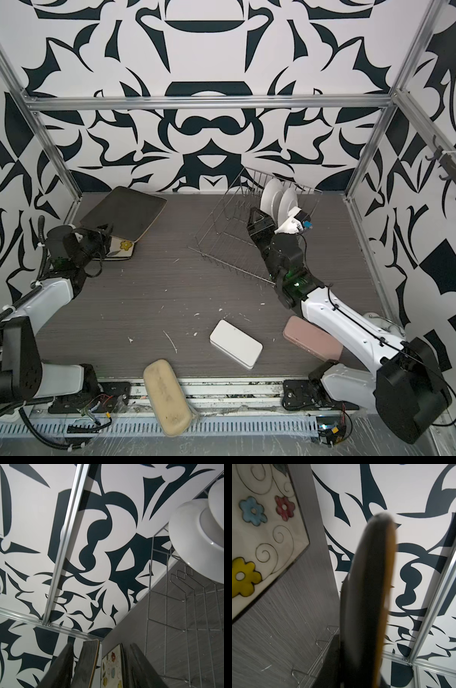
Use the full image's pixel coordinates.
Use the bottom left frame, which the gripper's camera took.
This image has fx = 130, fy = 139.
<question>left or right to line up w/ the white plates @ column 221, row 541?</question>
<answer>Going by the photo, right.</answer>
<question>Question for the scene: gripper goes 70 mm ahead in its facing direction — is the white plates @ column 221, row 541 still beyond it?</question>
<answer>Yes.</answer>
